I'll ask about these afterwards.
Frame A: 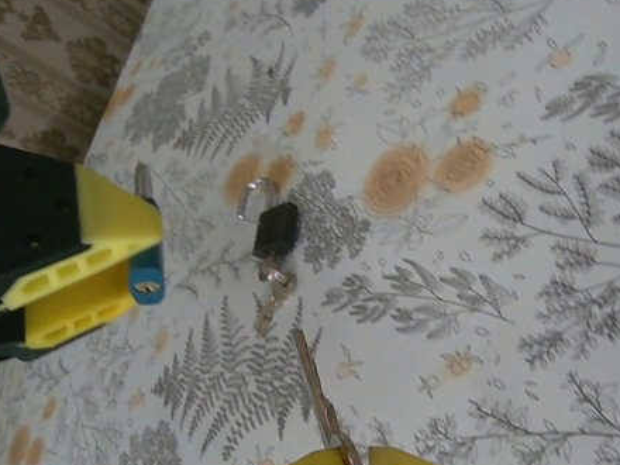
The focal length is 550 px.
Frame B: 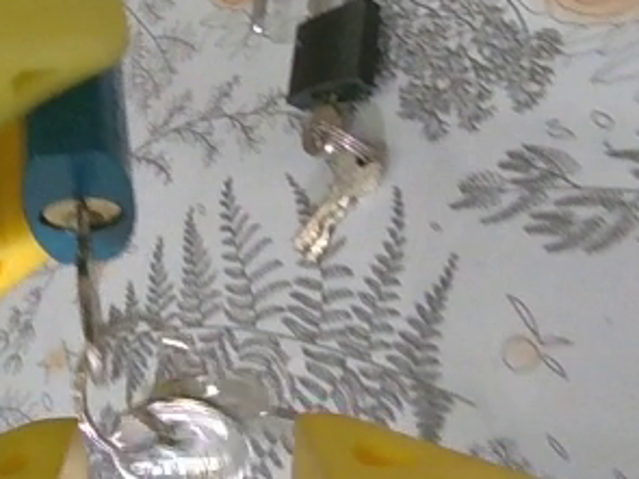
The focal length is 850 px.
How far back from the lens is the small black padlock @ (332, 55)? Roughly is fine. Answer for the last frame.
about 0.26 m
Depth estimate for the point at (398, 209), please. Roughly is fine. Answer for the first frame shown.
about 0.29 m
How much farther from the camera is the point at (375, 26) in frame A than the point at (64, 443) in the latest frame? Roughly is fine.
0.29 m
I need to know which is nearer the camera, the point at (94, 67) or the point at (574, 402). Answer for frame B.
the point at (94, 67)
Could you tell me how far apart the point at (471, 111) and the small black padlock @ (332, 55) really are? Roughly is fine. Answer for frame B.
about 0.05 m
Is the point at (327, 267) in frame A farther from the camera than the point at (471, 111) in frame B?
yes
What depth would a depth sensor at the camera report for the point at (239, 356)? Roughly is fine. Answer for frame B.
about 0.27 m
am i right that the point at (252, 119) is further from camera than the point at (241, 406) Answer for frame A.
yes
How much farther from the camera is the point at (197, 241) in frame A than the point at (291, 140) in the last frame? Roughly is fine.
0.14 m
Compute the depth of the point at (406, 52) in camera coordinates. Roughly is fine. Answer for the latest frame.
about 0.26 m
